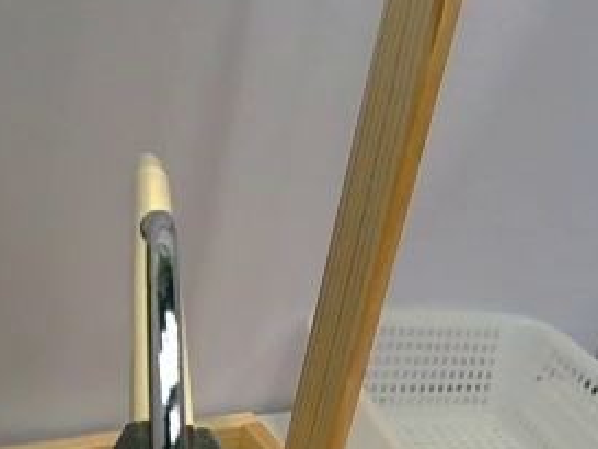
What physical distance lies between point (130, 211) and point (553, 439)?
0.460 metres

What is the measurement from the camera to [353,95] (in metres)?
0.721

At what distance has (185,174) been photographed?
67.0cm

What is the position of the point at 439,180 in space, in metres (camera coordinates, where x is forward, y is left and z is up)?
(0.806, -0.124, 0.037)

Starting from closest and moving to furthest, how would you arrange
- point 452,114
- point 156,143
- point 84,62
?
point 84,62 < point 156,143 < point 452,114

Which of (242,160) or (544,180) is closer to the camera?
(242,160)

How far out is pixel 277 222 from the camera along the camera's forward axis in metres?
0.732

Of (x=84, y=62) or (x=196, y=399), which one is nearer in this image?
(x=84, y=62)

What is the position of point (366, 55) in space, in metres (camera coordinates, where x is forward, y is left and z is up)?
(0.713, -0.052, 0.132)

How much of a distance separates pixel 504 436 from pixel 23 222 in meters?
0.514

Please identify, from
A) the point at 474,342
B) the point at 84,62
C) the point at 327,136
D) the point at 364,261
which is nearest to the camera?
the point at 364,261

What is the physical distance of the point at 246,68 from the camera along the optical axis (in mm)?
662

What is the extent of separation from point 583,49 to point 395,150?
0.397 meters

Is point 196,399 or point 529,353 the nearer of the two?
point 196,399

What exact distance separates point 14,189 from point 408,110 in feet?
0.944

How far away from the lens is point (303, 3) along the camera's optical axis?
665mm

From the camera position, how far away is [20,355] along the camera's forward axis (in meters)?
0.657

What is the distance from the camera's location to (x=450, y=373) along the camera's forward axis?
2.806 feet

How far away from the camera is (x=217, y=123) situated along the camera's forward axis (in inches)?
26.30

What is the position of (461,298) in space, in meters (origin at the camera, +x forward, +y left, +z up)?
(0.884, -0.161, -0.077)

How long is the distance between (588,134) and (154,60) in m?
0.458

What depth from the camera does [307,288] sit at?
77.8cm

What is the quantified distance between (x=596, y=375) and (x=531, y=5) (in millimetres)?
328
